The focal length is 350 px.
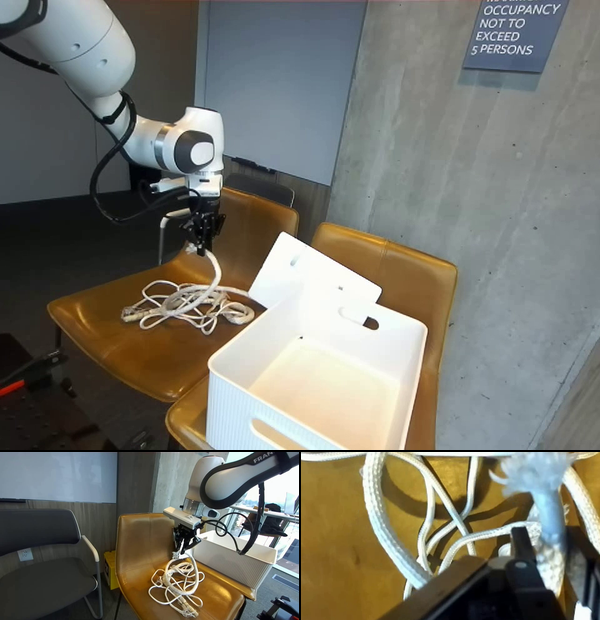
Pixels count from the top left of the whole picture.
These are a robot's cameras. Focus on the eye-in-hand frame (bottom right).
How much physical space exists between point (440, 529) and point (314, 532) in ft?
0.384

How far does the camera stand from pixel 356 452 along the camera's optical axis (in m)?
0.304

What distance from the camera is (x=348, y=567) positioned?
0.358 meters

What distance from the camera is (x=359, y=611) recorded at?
37.3 centimetres

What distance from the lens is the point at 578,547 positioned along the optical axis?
144 mm

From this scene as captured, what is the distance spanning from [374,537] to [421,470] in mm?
82

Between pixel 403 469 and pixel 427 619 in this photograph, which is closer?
pixel 427 619

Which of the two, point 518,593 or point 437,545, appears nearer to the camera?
point 518,593

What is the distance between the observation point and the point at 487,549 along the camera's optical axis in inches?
13.52

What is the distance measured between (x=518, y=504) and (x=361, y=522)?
148 millimetres

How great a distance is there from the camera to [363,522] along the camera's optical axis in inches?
13.32

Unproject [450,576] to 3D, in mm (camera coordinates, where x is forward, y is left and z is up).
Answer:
(122, 0, -14)

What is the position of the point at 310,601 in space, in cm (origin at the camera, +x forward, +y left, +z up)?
(37.3, 13.8, -6.5)

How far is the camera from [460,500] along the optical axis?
0.329 m

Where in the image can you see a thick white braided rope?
(373, 479)

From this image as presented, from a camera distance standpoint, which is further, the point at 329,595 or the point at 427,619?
the point at 329,595

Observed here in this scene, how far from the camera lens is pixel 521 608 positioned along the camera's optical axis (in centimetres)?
9.7

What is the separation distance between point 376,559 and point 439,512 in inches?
3.07
